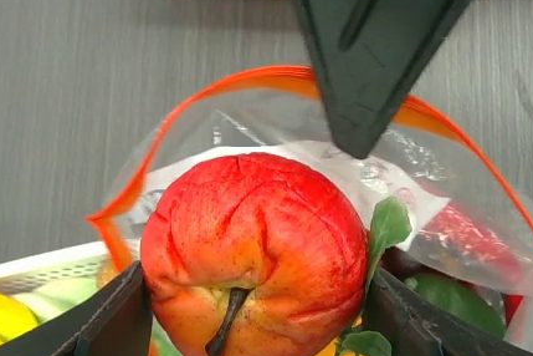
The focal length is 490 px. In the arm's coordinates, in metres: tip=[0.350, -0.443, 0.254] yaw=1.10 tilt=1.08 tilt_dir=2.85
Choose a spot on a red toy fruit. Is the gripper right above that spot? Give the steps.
Red toy fruit: pixel (252, 268)
Going straight down, the gripper lands at: (261, 274)
Gap right in the picture ≈ 0.009 m
Gap up in the picture ≈ 0.000 m
Picture right, in the arm's axes = (cos(yaw), sin(yaw)) = (cos(1.10), sin(1.10)) = (0.454, 0.891)
Picture up, in the arm's axes = (-sin(yaw), cos(yaw)) = (-0.891, 0.454)
Move = gap right · picture right + gap up · picture up = 0.009 · (0.454, 0.891) + 0.000 · (-0.891, 0.454) = (0.004, 0.008) m
New position = tip + move = (0.350, -0.443) + (0.004, 0.008) = (0.354, -0.435) m
Length of the move = √(0.004² + 0.008²) = 0.009 m
Lined up (within 0.02 m)? 0.009 < 0.02, so yes
